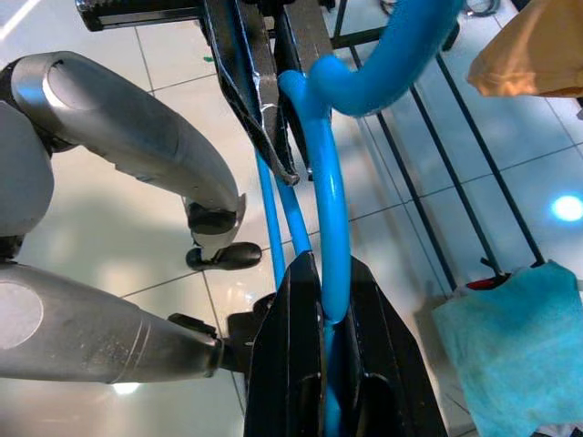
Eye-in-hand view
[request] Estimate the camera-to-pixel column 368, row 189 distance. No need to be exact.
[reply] 95 centimetres
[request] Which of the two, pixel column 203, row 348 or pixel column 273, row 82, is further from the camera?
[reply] pixel column 203, row 348
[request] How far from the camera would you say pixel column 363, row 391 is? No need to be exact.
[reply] 7 centimetres
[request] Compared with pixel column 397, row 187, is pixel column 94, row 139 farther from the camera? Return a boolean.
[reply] false
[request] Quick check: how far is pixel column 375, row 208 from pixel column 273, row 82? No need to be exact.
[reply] 87 centimetres
